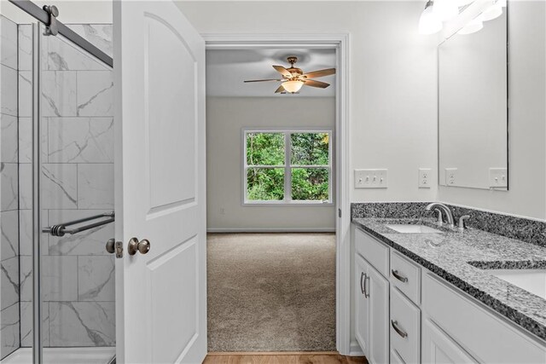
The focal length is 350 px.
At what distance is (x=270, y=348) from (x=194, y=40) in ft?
6.30

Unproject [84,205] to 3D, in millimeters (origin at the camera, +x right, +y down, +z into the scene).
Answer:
(-1043, 127, 1921)

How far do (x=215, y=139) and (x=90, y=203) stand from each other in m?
4.77

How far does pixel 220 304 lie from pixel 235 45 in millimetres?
2058

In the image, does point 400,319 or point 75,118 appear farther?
point 75,118

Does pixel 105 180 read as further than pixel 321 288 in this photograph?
No

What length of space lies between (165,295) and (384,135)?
1563 millimetres

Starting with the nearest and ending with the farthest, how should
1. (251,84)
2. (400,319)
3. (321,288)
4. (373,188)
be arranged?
(400,319) < (373,188) < (321,288) < (251,84)

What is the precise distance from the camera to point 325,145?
6840mm

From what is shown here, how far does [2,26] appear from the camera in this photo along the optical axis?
1.71 m

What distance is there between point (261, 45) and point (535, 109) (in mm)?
1480

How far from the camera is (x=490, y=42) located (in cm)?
172

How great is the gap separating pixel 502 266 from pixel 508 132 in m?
0.79

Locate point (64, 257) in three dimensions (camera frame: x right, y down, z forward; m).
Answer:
(-1.11, 0.41, 1.86)

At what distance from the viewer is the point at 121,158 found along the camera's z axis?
1219 mm

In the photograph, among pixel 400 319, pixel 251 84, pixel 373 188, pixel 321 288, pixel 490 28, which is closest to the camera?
pixel 400 319

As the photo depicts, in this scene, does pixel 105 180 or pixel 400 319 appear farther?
pixel 105 180

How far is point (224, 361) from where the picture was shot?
209 centimetres

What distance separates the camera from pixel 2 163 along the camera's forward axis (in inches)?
67.9

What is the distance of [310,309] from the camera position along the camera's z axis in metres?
2.85

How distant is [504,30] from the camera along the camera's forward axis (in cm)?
163

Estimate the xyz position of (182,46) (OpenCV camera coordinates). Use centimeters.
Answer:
(-46, -69, 177)

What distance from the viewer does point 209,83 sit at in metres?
5.71
